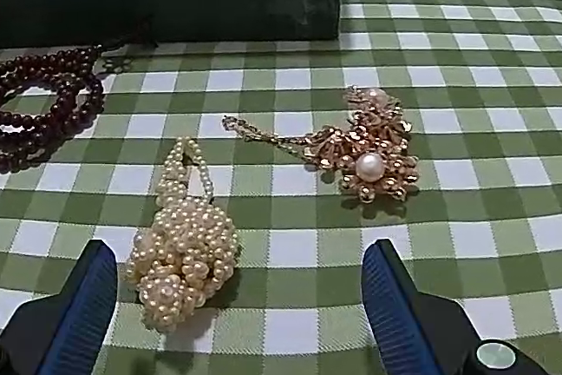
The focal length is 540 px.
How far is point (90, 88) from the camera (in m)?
0.225
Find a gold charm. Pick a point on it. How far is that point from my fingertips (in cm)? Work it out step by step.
Where the fingertips would meet: pixel (244, 267), depth ≈ 12.9 cm
Gold charm: pixel (179, 262), depth ≈ 14.1 cm
Forward = object depth - fingertip depth = 14.1 - 12.9 = 1.2 cm
Right of the fingertips ≈ -1.7 cm
Down from the fingertips ≈ 0.2 cm
Straight-line distance = √(forward² + right² + down²) = √(1.2² + (-1.7)² + 0.2²) = 2.1 cm
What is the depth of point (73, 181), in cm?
18.9
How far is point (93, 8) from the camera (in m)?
0.244
